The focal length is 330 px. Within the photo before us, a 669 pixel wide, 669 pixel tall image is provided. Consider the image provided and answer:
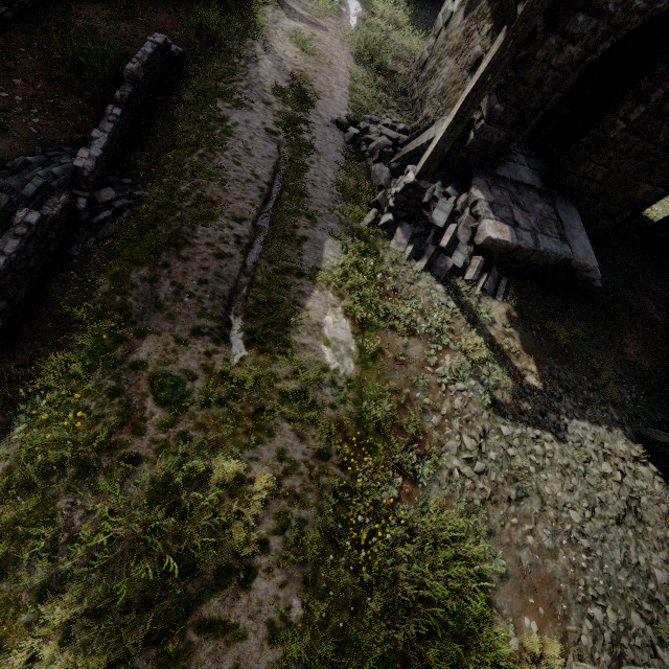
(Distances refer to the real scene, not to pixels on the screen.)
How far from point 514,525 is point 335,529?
10.2 feet

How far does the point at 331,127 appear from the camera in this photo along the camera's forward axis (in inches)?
356

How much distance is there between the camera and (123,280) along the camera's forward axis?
5.09 meters

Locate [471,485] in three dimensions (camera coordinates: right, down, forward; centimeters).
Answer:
(225, 248, 548)

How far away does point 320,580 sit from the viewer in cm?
407

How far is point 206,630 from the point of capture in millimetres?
3537

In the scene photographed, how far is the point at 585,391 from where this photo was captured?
757 centimetres

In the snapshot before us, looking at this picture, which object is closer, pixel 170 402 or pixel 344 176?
pixel 170 402

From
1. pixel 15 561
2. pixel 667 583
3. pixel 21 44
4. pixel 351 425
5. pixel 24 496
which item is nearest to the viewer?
pixel 15 561

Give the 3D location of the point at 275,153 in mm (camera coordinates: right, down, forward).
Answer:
(-1383, -4246, 7832)

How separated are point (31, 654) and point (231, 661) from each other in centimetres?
181

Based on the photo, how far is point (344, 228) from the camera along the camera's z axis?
7348 mm

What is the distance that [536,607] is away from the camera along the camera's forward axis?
4863 millimetres

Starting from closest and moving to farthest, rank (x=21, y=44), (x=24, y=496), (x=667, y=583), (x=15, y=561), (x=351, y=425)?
(x=15, y=561), (x=24, y=496), (x=351, y=425), (x=667, y=583), (x=21, y=44)

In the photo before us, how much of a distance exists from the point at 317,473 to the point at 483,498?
287 cm

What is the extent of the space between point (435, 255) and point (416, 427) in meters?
4.18

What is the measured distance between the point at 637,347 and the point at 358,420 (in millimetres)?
9050

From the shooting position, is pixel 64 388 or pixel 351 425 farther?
pixel 351 425

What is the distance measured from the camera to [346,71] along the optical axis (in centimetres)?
1091

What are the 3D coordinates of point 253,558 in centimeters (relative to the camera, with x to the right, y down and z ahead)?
(-96, 266, 397)

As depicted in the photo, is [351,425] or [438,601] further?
[351,425]

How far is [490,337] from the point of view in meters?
7.32

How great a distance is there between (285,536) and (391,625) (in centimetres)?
172
